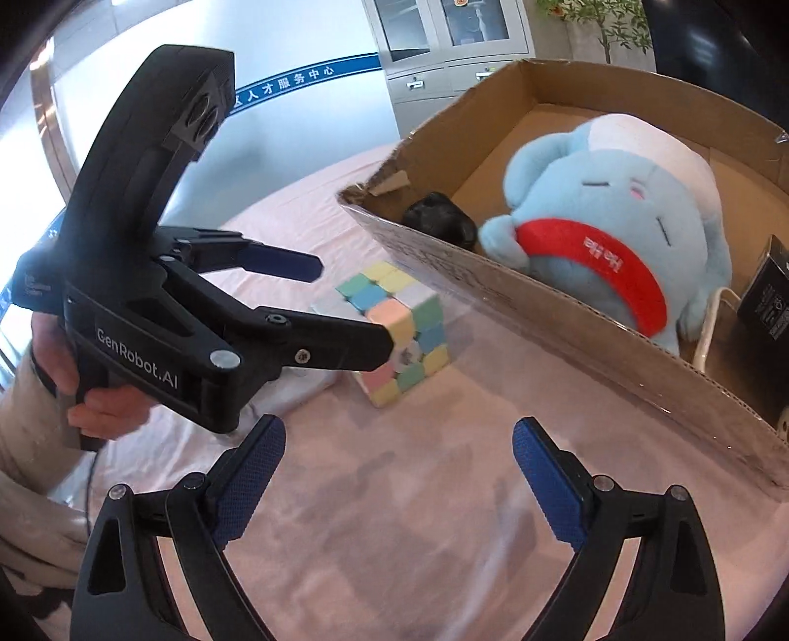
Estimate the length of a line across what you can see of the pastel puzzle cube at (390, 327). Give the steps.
Physical size ≈ 7.2 cm
Edges: (357, 274), (423, 380)
Apparent size = sqrt((423 - 357)^2 + (380 - 274)^2) = 125 px
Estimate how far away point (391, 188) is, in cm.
23.4
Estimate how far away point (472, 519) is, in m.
0.12
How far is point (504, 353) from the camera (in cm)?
17.8
